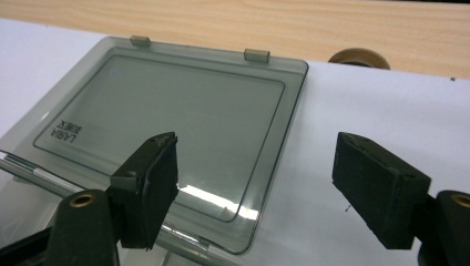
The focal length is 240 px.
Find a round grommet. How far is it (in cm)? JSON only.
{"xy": [358, 59], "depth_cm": 20.5}
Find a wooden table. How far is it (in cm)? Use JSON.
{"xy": [277, 21], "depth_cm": 24.1}
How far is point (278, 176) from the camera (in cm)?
15.6
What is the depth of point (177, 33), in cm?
26.5
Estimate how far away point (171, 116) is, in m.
0.193
